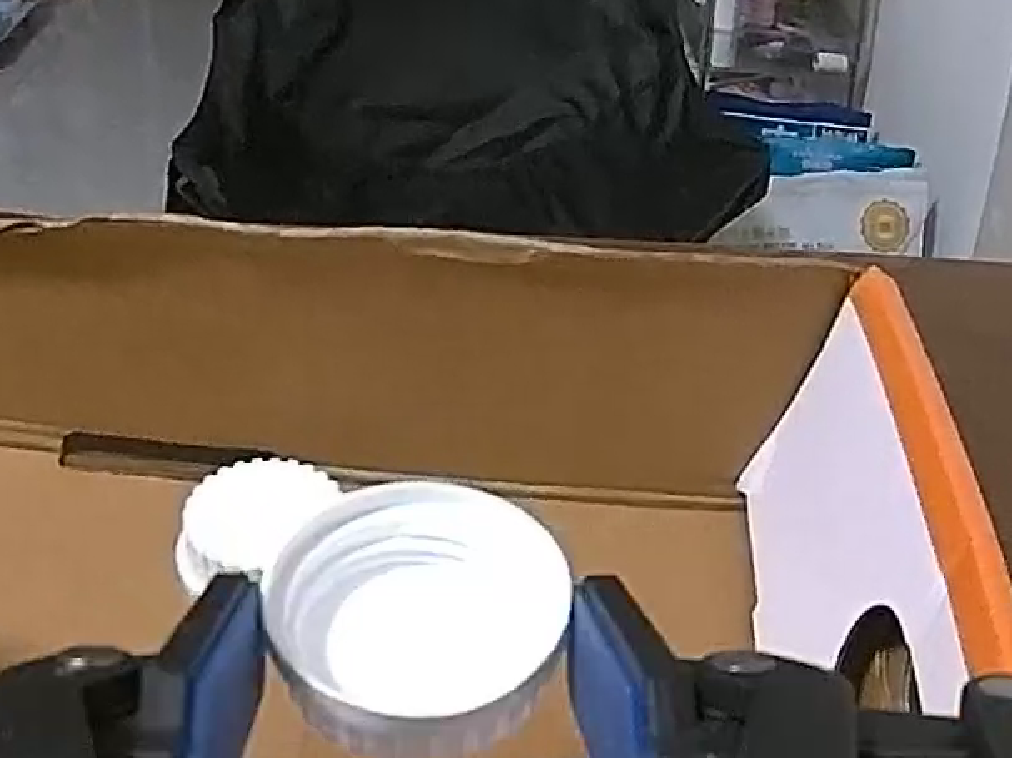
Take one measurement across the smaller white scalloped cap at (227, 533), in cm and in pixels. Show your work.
Real size ≈ 3.9 cm
Endpoints: (180, 582), (298, 461)
Apparent size = √((298 − 180)² + (582 − 461)²) = 169 px
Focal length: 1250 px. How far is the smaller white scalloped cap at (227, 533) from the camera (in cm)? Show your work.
Depth = focal length × real size / apparent size = 1250 × 3.9 / 169 = 28.8 cm
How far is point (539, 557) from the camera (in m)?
0.150
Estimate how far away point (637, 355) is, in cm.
28.0
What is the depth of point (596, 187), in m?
1.284
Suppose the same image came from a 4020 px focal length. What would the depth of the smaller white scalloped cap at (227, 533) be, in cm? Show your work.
Depth = focal length × real size / apparent size = 4020 × 3.9 / 169 = 92.8 cm
